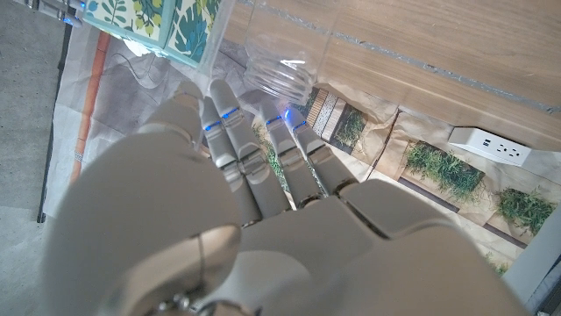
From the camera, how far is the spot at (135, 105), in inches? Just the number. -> 27.0
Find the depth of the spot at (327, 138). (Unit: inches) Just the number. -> 23.4
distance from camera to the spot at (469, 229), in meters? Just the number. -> 0.581
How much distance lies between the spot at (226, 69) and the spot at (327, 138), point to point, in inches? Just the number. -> 15.0
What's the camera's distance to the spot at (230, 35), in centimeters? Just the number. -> 55.9
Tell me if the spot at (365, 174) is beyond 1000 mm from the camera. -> nope
